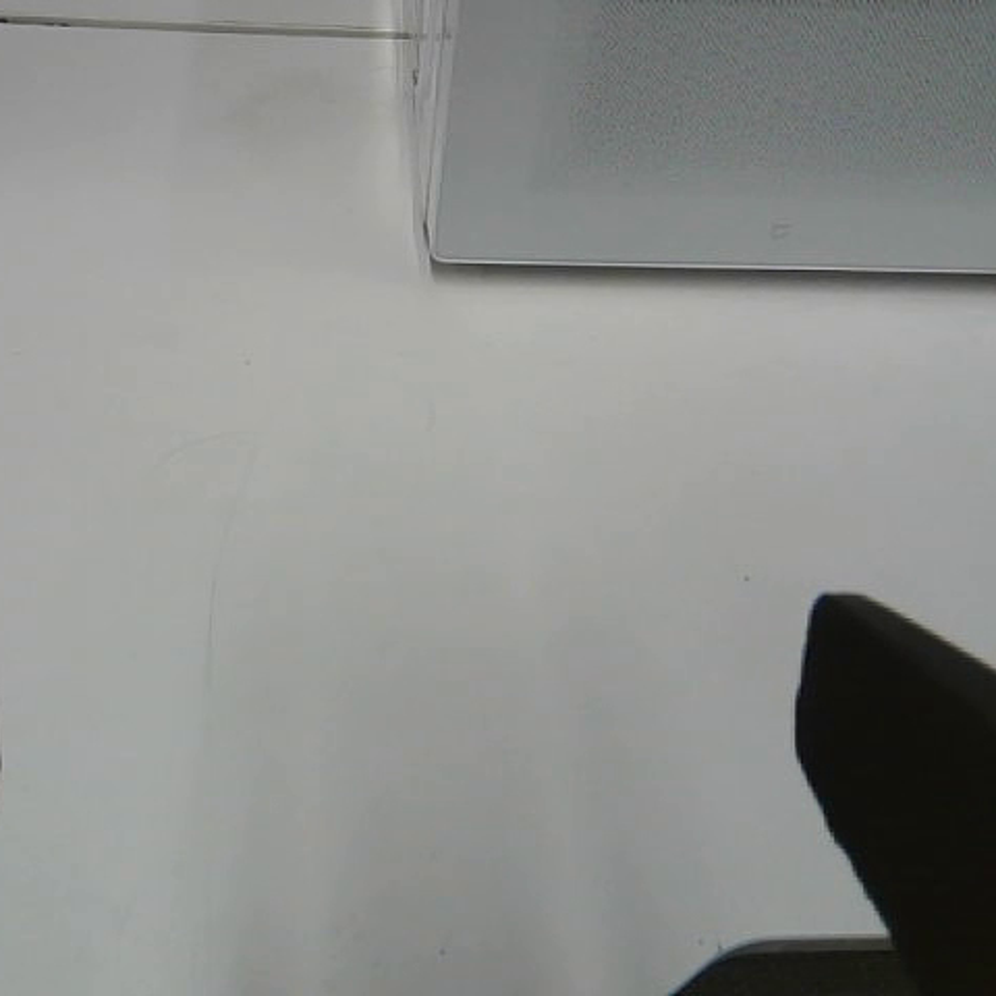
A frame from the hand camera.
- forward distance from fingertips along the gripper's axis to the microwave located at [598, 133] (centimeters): 39.1
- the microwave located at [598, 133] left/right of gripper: right
